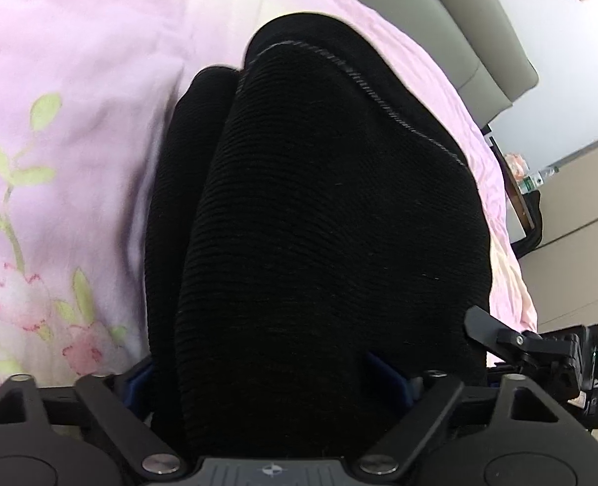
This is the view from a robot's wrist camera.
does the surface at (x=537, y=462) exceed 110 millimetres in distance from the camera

No.

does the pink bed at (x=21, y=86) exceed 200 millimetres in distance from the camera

No.

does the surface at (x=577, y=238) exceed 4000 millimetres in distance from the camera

No.

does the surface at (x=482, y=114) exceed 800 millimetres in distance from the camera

Yes.

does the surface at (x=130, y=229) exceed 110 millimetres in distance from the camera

Yes.

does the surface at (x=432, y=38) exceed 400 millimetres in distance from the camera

Yes.

